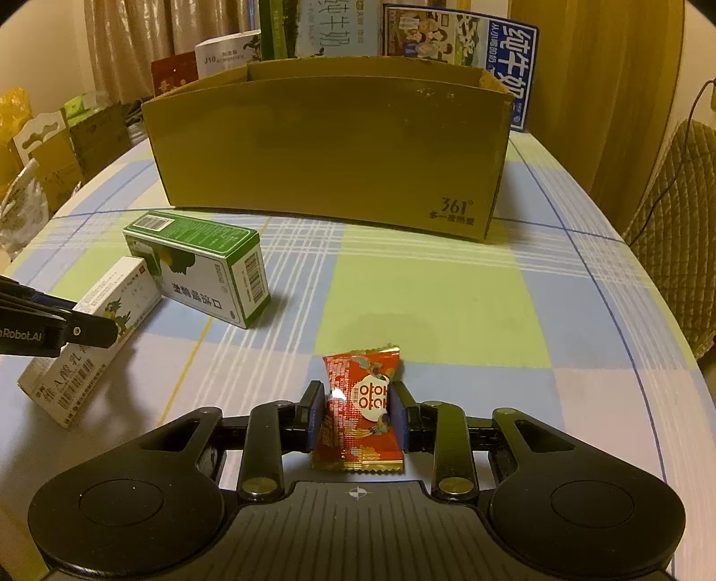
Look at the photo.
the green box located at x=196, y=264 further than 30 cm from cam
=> No
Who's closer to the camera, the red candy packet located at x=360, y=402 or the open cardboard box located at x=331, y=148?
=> red candy packet
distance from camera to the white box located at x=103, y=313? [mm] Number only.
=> 172
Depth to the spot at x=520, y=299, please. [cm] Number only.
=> 23
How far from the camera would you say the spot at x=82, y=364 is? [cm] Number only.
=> 16
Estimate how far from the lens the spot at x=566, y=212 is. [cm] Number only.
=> 32
